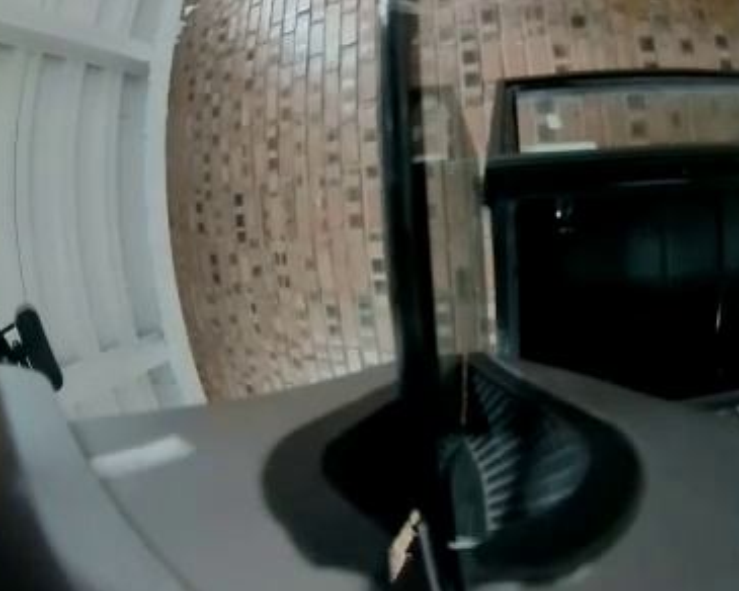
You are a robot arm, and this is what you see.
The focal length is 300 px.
Depth comparison between point column 335, row 128 and point column 312, row 229: which is farther?
=> It would be point column 312, row 229.
what's the real distance point column 217, row 37 to point column 318, row 231
=> I'd say 0.934 m.
Estimate the camera's range to point column 179, row 146.
=> Roughly 1.170 m from the viewpoint.
Tell me the distance between the camera and point column 248, row 73.
=> The camera is 0.909 m from point column 248, row 73.
Estimate how far from the lens point column 318, row 231 is.
=> About 0.933 m from the camera.
Depth of point column 248, row 142 from the viewer?
=> That's 0.976 m.
What distance is point column 217, row 37 from the camera at?
=> The depth is 0.943 m.
